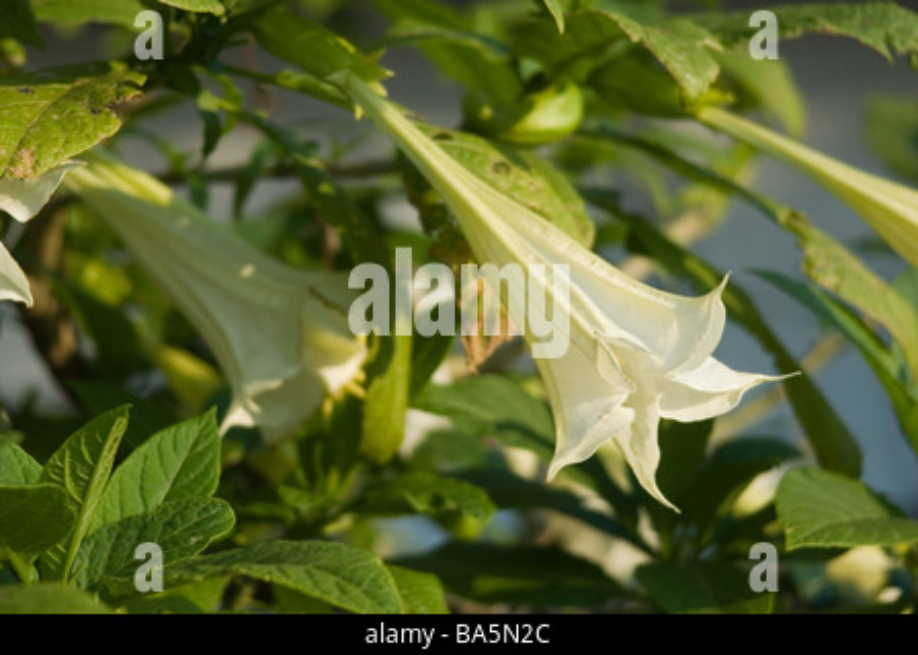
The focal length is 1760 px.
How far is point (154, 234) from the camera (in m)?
0.980
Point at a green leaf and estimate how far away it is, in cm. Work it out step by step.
Position in the image: (304, 572)
Edges: (167, 568), (394, 584)
Apparent size = √((394 - 167)² + (584 - 568)²) = 228 px
Physical size ≈ 9.8 cm
Distance = focal length · physical size / apparent size = 1760 · 9.8 / 228 = 75.6 cm
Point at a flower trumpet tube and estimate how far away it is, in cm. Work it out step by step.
Position in the image: (601, 308)
Edges: (355, 78), (683, 418)
Apparent size = √((683 - 355)² + (418 - 78)²) = 472 px
Physical size ≈ 21.7 cm
Distance = focal length · physical size / apparent size = 1760 · 21.7 / 472 = 80.9 cm
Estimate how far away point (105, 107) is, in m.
0.821
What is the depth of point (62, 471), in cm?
78.7
